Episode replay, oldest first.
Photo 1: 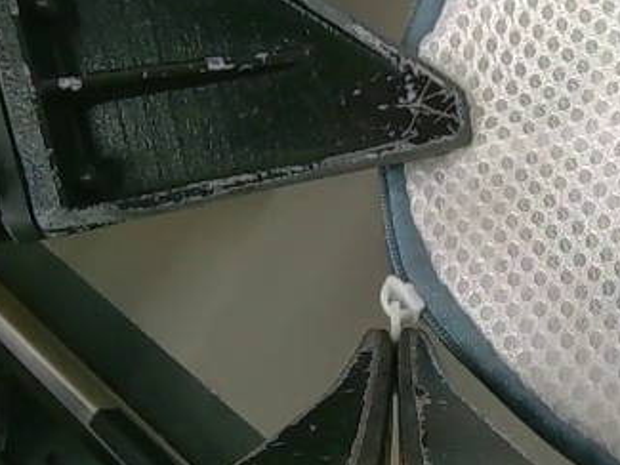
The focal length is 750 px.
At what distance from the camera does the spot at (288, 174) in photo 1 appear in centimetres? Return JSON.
{"result_cm": 14.5}

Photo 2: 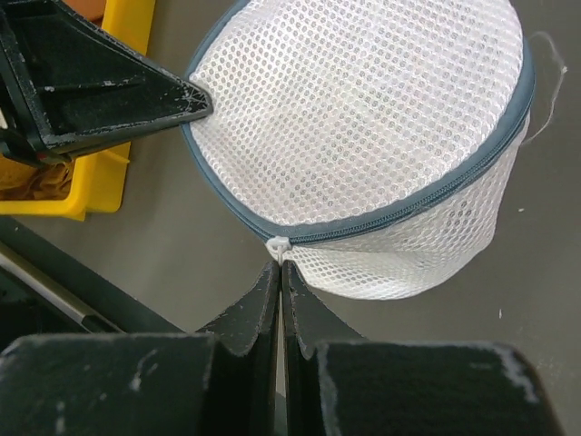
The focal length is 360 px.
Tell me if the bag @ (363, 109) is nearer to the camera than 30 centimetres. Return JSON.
{"result": true}

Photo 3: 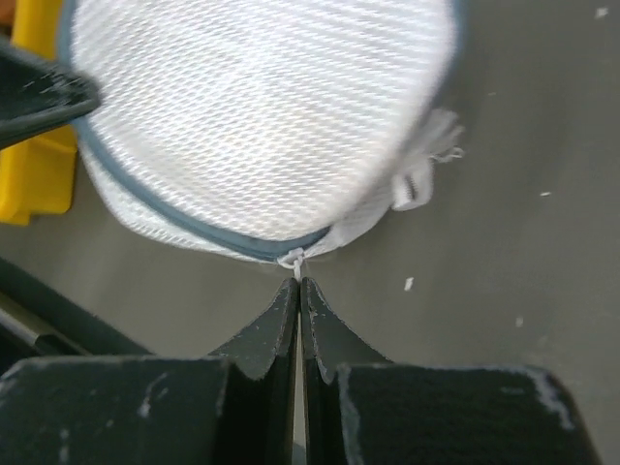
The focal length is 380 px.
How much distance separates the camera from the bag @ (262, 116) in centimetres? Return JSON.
{"result_cm": 15.2}

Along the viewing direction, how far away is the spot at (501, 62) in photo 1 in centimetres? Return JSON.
{"result_cm": 14.6}

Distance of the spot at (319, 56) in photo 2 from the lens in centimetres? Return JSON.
{"result_cm": 17.1}

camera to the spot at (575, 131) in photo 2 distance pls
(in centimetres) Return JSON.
{"result_cm": 23.9}

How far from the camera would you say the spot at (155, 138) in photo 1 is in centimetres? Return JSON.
{"result_cm": 14.0}

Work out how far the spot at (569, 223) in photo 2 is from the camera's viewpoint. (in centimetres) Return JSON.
{"result_cm": 23.0}

